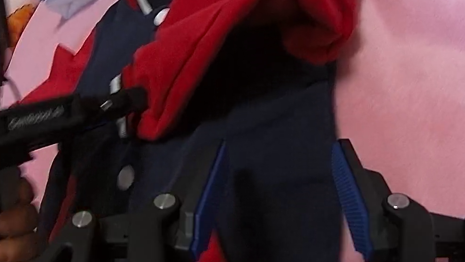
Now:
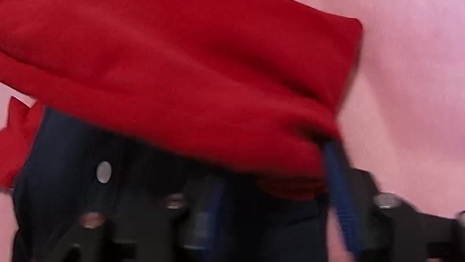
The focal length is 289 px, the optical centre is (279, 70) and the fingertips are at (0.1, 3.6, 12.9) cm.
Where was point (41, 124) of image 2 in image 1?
[88, 63]
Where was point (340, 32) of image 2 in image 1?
out of view
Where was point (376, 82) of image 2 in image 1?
out of view
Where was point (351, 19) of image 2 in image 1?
out of view
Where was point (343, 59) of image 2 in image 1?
out of view
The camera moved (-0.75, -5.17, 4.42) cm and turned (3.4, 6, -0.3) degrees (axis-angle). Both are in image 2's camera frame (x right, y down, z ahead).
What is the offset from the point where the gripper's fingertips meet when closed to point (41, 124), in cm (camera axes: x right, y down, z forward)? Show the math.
In image 1: (88, 63)
Lens distortion: too large to triangulate
Depth by eye: about 21.7 cm
Right of the camera: about -24.6 cm
Down from the camera: about 5.6 cm
Offset = (right, down, depth) - fingertips = (-24.6, 5.6, 21.7) - (0.1, 3.6, 12.9) = (-24.7, 2.0, 8.8) cm
Between the fingers? no
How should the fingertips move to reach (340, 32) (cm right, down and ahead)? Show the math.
In image 1: out of view, so can't triangulate
Depth by eye: about 16.0 cm
Right of the camera = (x - centre x) * depth / focal length = (340 - 279) * 16.0 / 289 = 3.4 cm
Down from the camera = (y - centre y) * depth / focal length = (32 - 70) * 16.0 / 289 = -2.1 cm
Offset = (right, down, depth) - fingertips = (3.4, -2.1, 16.0) - (0.1, 3.6, 12.9) = (3.3, -5.7, 3.1) cm
Between the fingers? no
